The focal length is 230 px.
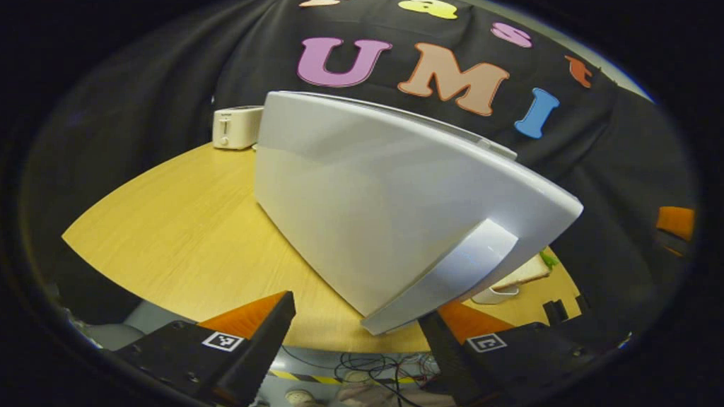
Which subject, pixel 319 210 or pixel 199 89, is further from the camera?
pixel 199 89

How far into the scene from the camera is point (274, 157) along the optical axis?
22.8cm

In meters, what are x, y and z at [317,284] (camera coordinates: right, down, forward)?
(-0.048, 0.099, 0.226)

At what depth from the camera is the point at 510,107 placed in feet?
1.970

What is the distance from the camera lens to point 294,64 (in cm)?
62.1

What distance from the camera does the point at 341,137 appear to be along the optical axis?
0.145 metres

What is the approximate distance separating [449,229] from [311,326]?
16.3 centimetres

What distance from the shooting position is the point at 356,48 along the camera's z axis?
1.880 feet

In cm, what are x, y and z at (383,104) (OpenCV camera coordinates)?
(7.2, -37.4, 68.1)

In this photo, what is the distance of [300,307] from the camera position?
0.194 meters

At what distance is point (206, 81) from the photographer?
560 mm

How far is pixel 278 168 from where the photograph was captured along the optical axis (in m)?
0.227

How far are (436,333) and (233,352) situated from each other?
0.317 ft

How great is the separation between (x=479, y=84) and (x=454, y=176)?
0.754 meters

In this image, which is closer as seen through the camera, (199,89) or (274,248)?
(274,248)

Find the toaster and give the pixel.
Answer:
(235, 128)

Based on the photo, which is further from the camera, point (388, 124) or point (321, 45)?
point (321, 45)

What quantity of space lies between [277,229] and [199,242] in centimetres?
11.1
